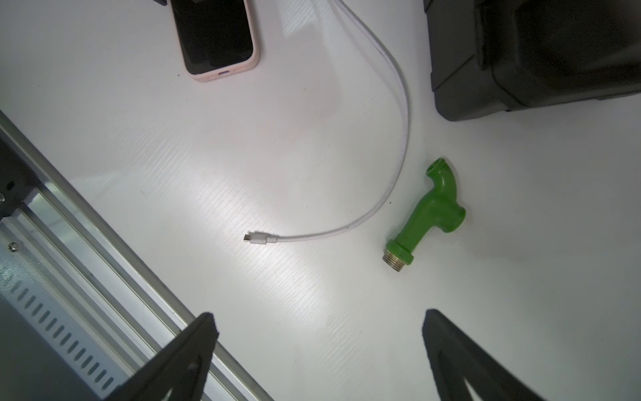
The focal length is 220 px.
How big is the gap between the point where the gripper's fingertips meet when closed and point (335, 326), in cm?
16.4

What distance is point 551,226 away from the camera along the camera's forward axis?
0.738 ft

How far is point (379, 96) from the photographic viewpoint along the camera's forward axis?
0.734 feet

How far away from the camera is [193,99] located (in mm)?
232

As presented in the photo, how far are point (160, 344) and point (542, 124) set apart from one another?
0.45 m

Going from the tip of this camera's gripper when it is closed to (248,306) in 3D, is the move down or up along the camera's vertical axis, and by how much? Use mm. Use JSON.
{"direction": "down", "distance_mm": 59}

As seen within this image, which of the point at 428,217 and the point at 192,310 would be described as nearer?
the point at 428,217

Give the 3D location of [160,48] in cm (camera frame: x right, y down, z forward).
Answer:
(-16.1, -14.3, 23.1)

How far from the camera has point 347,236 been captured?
232 mm

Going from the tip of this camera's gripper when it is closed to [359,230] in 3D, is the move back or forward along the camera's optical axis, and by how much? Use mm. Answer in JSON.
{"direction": "forward", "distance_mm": 136}

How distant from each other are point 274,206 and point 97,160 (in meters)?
0.20

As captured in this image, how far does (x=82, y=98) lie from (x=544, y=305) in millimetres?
521

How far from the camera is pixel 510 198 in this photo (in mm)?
225

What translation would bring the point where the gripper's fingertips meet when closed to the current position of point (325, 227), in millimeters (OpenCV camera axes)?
(8, -22, 137)

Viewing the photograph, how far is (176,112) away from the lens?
0.765 ft

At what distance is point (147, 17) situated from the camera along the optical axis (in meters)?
0.23

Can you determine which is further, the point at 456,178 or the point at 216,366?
the point at 216,366

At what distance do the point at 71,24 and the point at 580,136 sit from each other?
0.53 m

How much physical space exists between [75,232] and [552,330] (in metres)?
0.51

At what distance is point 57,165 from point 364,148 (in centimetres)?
32.8

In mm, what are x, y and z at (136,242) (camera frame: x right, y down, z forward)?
(-196, 46, 242)

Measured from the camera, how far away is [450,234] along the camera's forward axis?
0.23m

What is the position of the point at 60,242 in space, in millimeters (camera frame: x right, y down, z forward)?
(-281, 47, 244)

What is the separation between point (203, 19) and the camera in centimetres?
21.9

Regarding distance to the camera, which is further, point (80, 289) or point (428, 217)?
point (80, 289)
